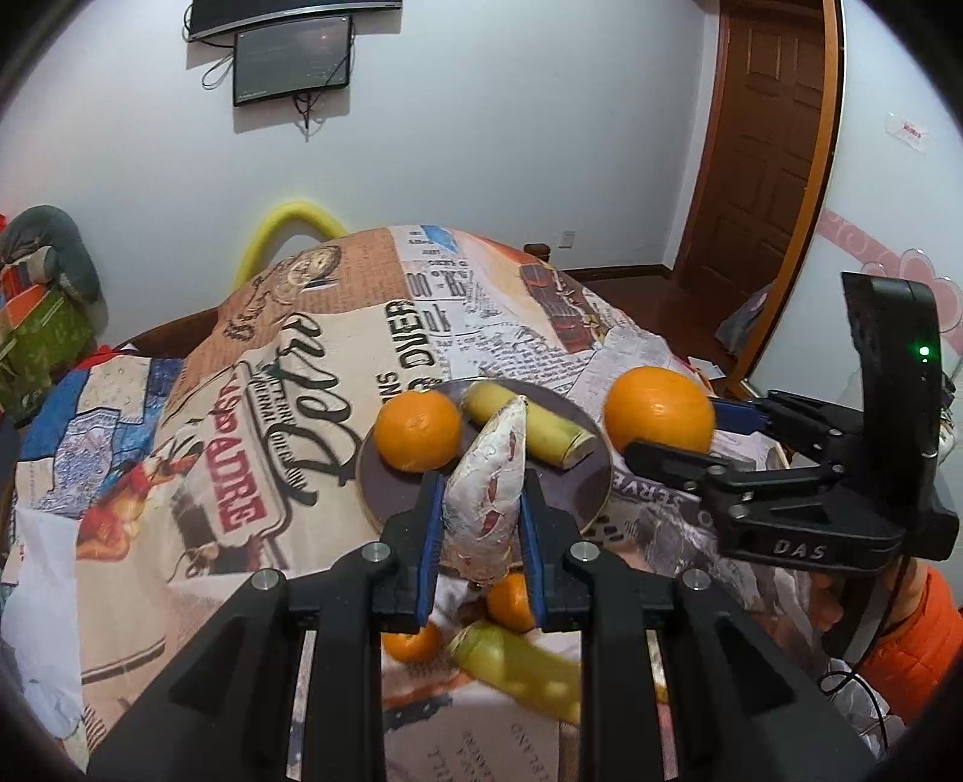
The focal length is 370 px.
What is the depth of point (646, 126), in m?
1.417
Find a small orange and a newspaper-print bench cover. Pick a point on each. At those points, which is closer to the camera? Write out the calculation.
Small orange: at (417, 431), depth ≈ 25.4 cm
Newspaper-print bench cover: at (199, 434), depth ≈ 28.9 cm
Compare the depths: 25.4 < 28.9
Closer to the camera: small orange
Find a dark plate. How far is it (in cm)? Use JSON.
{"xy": [386, 500], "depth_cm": 24.6}
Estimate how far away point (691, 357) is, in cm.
147.9
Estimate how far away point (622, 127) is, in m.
1.382
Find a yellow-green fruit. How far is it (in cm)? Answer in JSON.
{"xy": [518, 668], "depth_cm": 14.9}
